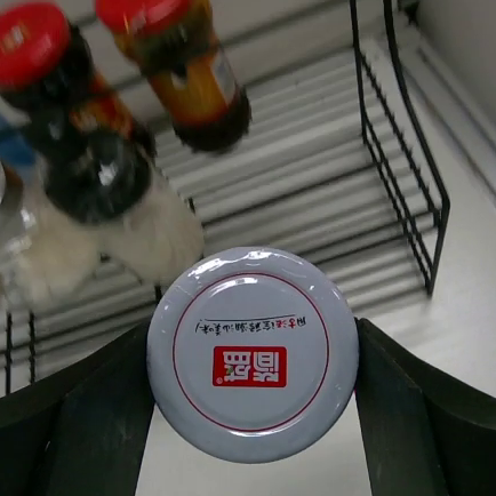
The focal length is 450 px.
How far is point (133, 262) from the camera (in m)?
0.309
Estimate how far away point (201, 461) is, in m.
0.417
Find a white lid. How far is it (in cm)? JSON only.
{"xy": [253, 342], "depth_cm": 12.7}
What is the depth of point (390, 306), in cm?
43.0
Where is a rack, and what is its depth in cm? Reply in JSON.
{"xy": [324, 182], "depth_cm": 49.7}
